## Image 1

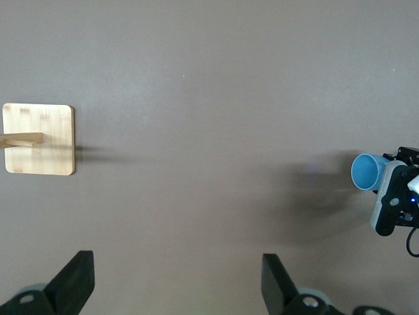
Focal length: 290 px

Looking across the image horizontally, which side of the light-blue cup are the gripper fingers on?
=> left
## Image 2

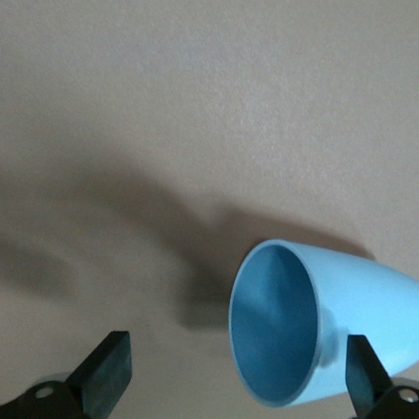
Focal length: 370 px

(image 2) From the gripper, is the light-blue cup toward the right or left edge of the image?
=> right
